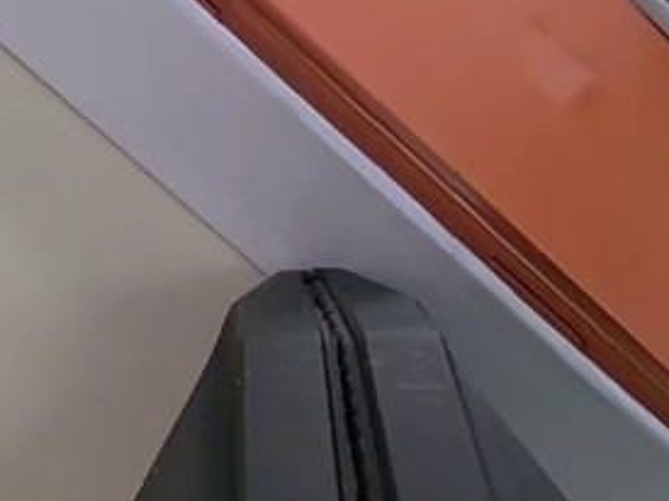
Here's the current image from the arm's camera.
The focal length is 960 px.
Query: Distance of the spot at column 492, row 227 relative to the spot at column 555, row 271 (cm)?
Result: 0.9cm
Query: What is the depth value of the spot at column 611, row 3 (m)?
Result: 0.147m
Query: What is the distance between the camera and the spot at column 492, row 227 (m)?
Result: 0.102m
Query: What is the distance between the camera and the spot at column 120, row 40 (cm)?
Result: 9.2cm
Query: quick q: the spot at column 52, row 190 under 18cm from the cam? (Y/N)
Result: Y
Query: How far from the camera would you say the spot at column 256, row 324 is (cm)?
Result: 7.7cm
